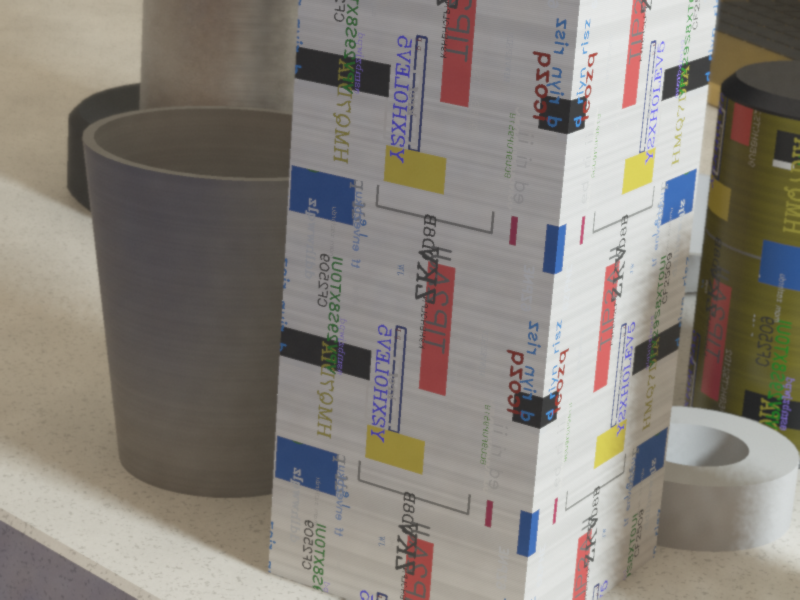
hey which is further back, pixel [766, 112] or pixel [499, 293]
Pixel [766, 112]

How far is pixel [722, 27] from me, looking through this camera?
Approx. 125.5cm

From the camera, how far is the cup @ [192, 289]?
Approx. 56.9cm

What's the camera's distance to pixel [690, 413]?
Approx. 62.9cm

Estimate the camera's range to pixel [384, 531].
Approx. 52.8cm

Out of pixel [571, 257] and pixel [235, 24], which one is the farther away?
Pixel [235, 24]

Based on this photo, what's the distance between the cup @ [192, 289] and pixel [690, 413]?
Approx. 15.5cm

